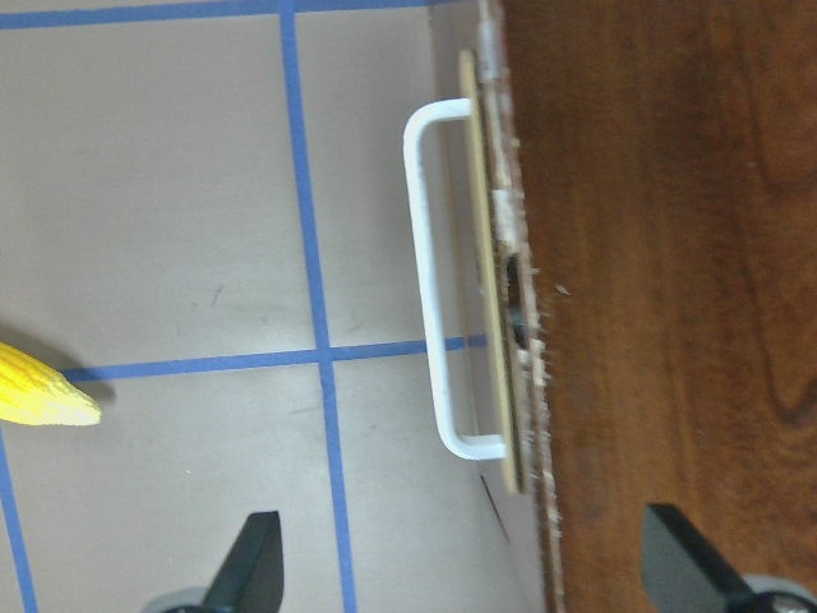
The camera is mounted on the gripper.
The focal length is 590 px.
> hmm, the corn... left of my hand or right?
Left.
> In the direction the gripper is pointing, how far off is the corn?
0.214m.
